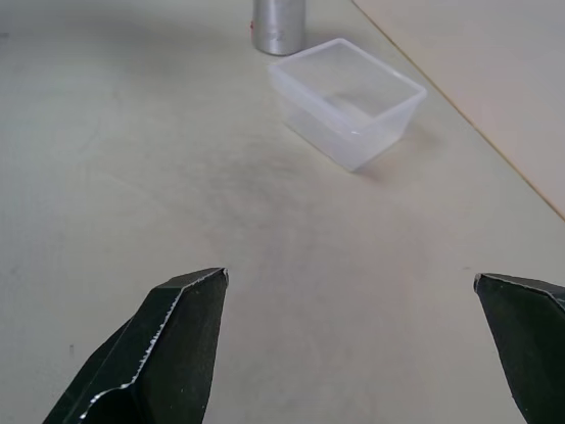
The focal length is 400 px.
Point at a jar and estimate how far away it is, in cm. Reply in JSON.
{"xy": [279, 25], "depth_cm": 35.9}
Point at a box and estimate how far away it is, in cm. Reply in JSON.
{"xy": [347, 99], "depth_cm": 33.6}
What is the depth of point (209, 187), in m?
0.268
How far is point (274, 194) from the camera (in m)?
0.272
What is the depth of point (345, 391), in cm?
19.2
